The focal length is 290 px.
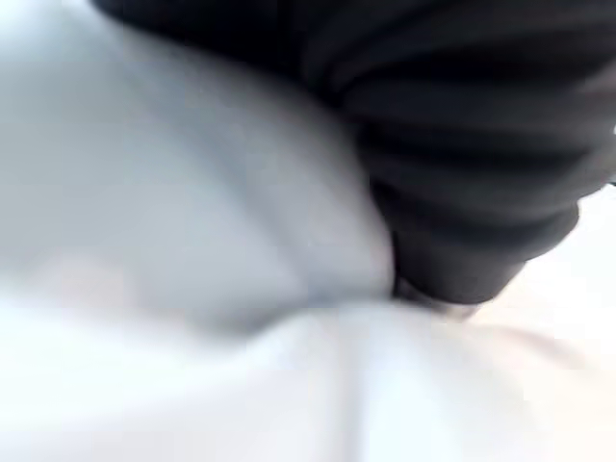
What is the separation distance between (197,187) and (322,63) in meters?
0.039

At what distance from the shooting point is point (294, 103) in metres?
0.075

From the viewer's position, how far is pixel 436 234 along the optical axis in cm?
7.1

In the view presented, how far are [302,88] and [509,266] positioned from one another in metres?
0.070

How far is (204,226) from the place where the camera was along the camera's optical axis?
0.207 feet

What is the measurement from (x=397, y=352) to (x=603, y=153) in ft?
0.231

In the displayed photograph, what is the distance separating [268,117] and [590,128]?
0.082m

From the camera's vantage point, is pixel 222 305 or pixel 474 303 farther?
pixel 474 303

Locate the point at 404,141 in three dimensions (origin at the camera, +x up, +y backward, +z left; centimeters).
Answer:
(2.2, -6.5, -2.0)

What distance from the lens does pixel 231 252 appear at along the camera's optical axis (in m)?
0.064

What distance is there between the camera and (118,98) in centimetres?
6.3

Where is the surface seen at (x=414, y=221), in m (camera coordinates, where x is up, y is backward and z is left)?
(0.005, -0.074, -0.025)

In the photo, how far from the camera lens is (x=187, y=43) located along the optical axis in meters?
0.070

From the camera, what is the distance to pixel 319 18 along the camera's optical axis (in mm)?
57

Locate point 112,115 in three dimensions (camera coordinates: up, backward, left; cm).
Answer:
(2.7, -6.2, 4.3)

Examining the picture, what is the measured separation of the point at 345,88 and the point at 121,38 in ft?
0.173

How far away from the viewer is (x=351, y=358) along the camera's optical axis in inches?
2.60

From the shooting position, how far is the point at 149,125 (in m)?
0.064

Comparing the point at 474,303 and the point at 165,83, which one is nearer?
the point at 165,83
